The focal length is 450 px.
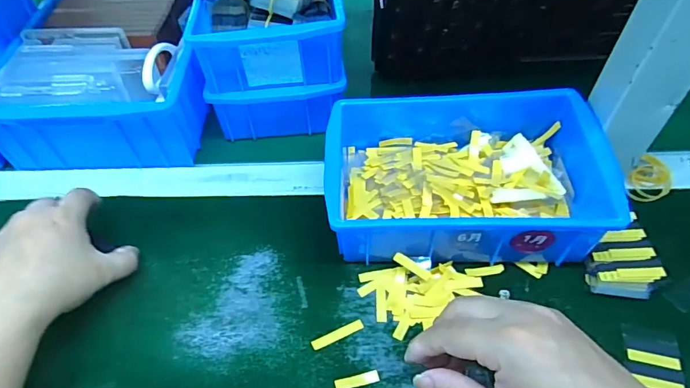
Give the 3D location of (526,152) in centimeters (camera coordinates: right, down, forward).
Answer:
(14.6, -3.3, 38.5)

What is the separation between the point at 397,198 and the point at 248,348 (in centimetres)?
16.2

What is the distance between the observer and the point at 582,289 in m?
0.35

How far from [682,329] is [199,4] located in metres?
0.46

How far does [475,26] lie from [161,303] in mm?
370

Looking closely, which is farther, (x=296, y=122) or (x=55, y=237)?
(x=296, y=122)

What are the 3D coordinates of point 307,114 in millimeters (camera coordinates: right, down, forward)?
(-37, -76, 439)

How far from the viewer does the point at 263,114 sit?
43.5 centimetres

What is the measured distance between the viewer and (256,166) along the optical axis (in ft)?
1.46

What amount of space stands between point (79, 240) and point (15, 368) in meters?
0.09

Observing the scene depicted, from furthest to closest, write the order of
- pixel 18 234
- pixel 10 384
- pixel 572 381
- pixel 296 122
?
pixel 296 122 > pixel 18 234 > pixel 10 384 > pixel 572 381

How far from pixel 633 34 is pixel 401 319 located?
9.69 inches

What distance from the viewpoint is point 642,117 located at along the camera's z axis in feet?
1.14

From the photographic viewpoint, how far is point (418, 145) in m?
0.42

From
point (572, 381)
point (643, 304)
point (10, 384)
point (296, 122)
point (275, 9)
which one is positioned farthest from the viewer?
point (296, 122)

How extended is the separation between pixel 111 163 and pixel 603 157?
431mm

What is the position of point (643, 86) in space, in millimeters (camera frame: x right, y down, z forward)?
(198, -71, 324)

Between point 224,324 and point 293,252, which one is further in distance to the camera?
point 293,252

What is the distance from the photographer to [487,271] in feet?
1.17

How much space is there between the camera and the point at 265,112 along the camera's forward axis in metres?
0.43

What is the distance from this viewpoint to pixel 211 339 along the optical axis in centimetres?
32.6

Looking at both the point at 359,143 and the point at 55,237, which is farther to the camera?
the point at 359,143

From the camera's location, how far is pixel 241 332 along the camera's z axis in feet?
1.08
